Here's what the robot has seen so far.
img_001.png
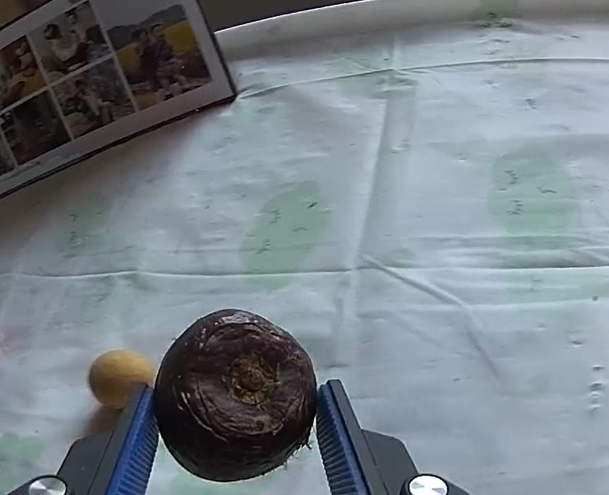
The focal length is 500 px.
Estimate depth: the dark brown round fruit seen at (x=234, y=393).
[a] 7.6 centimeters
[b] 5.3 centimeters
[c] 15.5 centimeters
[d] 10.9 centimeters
[d]
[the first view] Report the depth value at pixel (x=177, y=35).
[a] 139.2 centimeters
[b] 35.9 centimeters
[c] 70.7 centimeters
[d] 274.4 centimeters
[b]
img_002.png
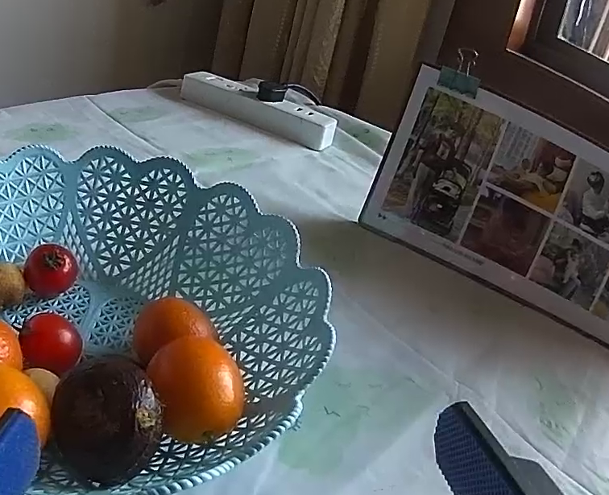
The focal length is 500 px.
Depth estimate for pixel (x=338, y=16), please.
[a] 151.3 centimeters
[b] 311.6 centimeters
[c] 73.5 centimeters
[c]
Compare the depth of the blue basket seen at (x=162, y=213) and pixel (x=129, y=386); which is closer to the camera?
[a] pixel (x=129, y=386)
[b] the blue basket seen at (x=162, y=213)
[a]
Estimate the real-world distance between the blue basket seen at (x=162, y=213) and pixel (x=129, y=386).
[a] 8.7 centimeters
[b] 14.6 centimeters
[b]
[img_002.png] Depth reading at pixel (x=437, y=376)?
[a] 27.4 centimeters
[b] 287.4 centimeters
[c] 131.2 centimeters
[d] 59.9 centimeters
[a]
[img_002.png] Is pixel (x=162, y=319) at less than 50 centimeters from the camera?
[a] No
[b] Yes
[b]
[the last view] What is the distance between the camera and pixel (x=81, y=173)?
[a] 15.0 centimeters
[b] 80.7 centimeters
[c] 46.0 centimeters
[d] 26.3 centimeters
[d]
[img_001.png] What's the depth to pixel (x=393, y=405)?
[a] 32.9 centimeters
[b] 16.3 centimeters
[b]
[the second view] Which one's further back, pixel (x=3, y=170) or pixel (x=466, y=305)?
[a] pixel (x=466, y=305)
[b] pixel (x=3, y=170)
[a]
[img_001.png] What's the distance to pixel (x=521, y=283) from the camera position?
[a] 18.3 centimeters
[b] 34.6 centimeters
[a]
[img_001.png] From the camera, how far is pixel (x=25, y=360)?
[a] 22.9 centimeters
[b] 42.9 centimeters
[a]
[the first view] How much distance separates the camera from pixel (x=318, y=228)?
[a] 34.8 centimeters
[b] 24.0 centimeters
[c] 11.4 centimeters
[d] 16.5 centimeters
[b]
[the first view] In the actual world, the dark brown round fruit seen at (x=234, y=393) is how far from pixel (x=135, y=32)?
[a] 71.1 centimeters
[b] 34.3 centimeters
[b]
